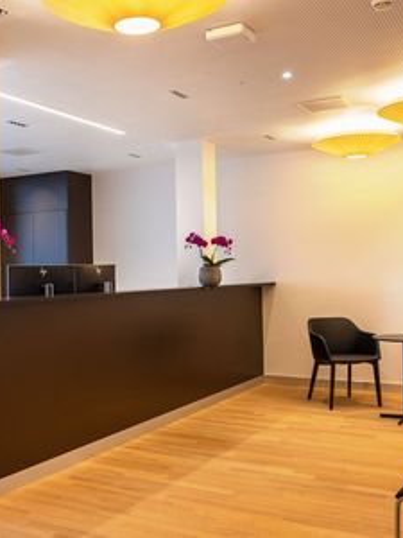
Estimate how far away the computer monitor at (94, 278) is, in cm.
571.5
